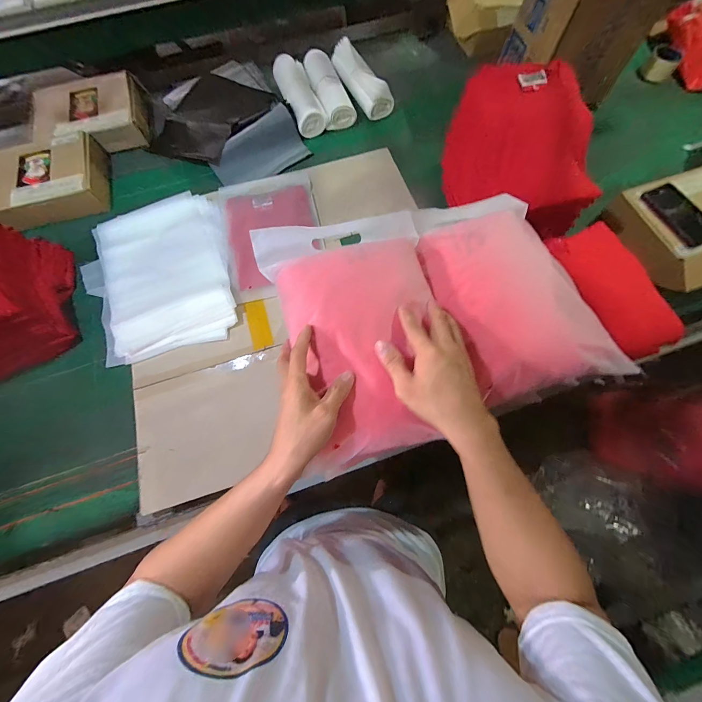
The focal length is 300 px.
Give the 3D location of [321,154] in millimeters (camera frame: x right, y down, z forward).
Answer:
(-91, -602, 919)

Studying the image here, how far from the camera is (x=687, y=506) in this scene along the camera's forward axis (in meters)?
1.048

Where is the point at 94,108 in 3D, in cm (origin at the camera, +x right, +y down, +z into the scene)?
(-75.3, -71.2, 87.9)

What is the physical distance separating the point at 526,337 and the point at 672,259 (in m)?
0.592

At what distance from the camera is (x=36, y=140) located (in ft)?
2.853

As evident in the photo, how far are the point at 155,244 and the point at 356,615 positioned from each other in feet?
2.785

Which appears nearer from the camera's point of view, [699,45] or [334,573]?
[334,573]

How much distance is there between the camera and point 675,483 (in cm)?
110.8

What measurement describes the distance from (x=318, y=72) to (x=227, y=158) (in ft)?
1.326

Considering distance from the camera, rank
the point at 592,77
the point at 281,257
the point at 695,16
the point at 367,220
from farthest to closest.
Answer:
the point at 695,16 > the point at 592,77 > the point at 367,220 > the point at 281,257

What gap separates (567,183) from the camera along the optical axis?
0.546m

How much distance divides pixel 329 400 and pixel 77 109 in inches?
48.17

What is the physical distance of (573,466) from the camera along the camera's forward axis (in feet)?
4.017

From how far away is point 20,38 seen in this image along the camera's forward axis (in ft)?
5.041

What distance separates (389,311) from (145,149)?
1.094m

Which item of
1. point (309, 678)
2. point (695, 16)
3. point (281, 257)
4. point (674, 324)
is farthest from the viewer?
point (695, 16)

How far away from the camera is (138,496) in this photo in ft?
1.907

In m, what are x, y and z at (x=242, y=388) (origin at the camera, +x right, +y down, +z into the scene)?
(-0.248, 0.086, 0.686)

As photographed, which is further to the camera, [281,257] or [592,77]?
[592,77]

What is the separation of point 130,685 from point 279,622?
99 mm

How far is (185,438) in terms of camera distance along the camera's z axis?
0.636 meters

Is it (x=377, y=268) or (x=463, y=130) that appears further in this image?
(x=463, y=130)

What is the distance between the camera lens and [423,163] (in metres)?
0.923
